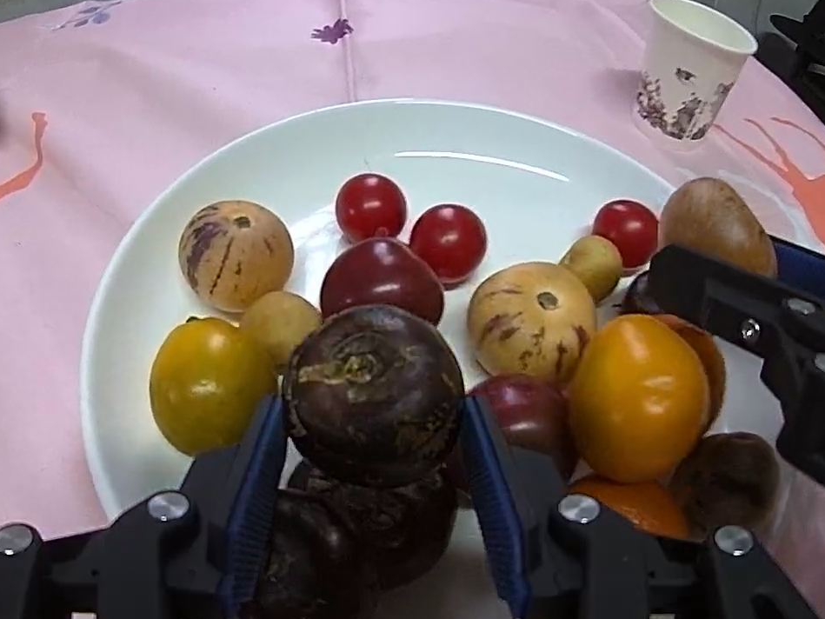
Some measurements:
[request] Wedging a spacer between the tan fruit near (233, 249) and the red cherry tomato near (373, 206), should it be placed just right or left of the tan fruit near (233, 249) in the image? Format: JSON
[reply] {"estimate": "right"}
[request] Leave the rightmost of the two items and take the other. Which one gets taken, the tan fruit near (233, 249) or the red cherry tomato near (373, 206)? Format: JSON
[reply] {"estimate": "the tan fruit"}
